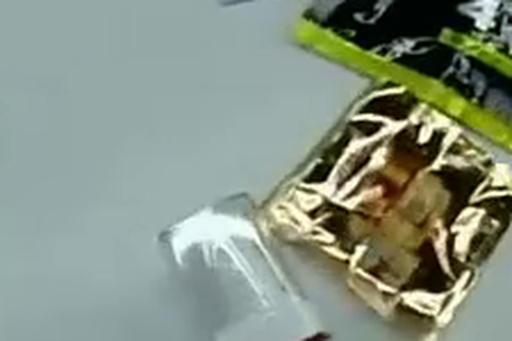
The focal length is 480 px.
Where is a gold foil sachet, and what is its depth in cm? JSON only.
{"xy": [397, 194], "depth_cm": 14.2}
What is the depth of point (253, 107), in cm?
14.9
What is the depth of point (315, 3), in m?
0.161
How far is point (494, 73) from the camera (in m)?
0.153
